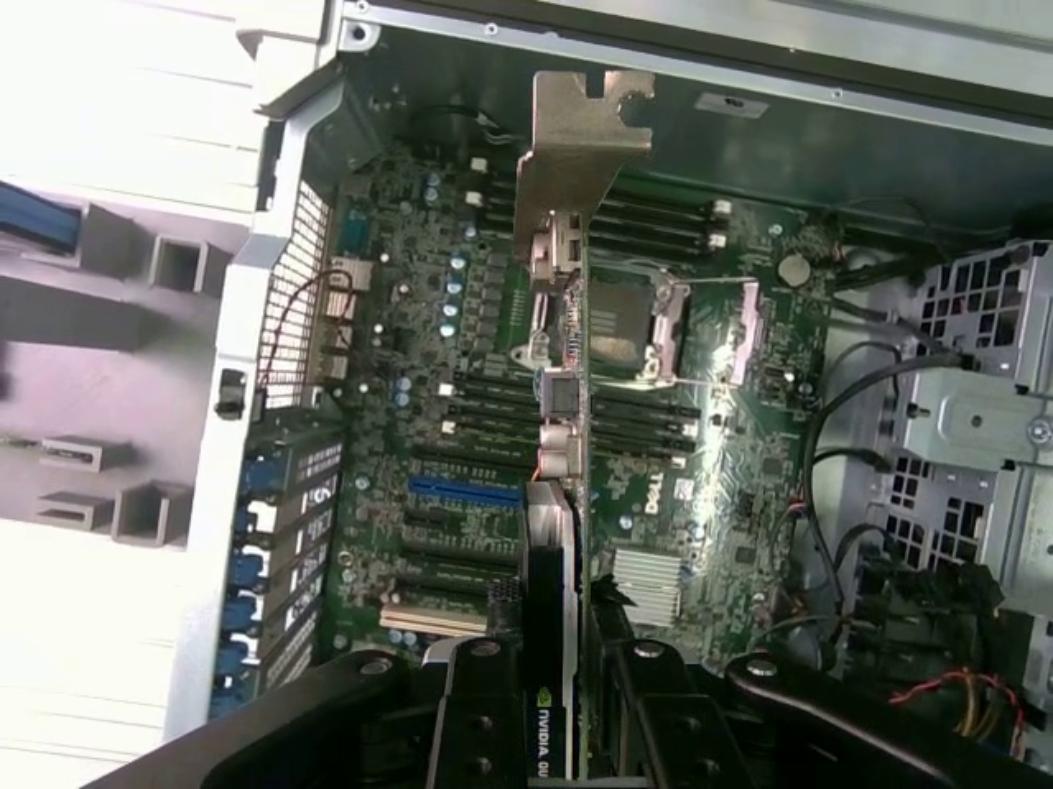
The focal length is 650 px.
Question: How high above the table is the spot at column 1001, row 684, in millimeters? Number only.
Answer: 104

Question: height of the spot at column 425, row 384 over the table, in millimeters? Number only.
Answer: 19

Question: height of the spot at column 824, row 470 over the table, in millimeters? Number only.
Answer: 0

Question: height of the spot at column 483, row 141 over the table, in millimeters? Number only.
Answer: 35

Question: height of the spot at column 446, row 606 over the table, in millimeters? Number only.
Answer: 20

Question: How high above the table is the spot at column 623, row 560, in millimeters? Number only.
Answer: 21

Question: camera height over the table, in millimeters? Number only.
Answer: 418

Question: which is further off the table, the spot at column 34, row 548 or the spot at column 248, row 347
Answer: spot at column 248, row 347

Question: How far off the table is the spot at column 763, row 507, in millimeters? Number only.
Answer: 16

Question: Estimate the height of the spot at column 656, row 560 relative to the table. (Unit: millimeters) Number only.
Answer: 21

